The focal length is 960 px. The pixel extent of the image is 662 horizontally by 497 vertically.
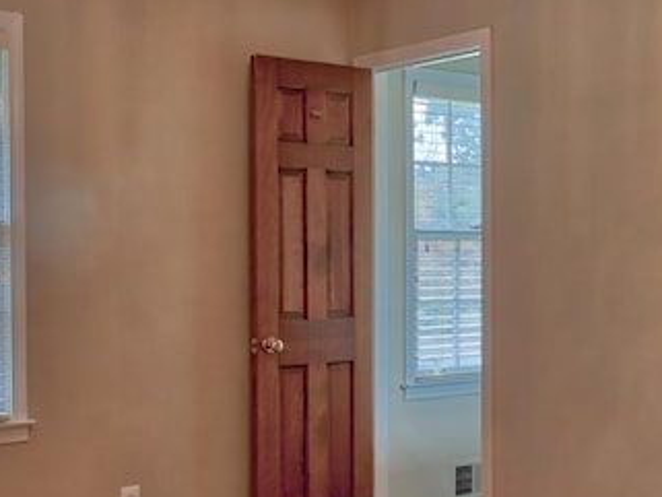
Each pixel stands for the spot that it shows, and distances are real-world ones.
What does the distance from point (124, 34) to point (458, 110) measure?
198cm

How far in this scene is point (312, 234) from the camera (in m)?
4.18

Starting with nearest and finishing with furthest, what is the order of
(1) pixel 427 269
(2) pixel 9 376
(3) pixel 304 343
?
(2) pixel 9 376 → (3) pixel 304 343 → (1) pixel 427 269

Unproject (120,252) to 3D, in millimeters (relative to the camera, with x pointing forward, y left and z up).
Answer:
(3731, 832, -15)

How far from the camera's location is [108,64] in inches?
146

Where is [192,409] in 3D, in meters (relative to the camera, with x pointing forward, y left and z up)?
(3.95, 0.58, -0.67)

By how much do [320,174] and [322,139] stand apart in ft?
0.51

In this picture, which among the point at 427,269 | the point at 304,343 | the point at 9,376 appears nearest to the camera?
the point at 9,376

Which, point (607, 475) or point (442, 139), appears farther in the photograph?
point (442, 139)

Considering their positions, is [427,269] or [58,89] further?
[427,269]

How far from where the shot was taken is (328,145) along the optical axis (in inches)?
167

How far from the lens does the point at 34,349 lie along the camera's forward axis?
3487 millimetres

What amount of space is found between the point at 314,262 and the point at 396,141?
3.01 ft

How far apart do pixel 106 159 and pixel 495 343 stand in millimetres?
1702

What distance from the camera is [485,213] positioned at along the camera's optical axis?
12.9 ft

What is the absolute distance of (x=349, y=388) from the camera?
14.1 feet

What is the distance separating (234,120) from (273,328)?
0.91 metres

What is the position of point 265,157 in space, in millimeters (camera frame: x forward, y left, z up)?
(4024, 279, 379)

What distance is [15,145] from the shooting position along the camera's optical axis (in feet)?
11.3

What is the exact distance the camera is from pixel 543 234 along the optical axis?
3.76 metres

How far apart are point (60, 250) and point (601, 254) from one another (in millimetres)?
1984

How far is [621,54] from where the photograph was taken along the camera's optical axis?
11.6 ft
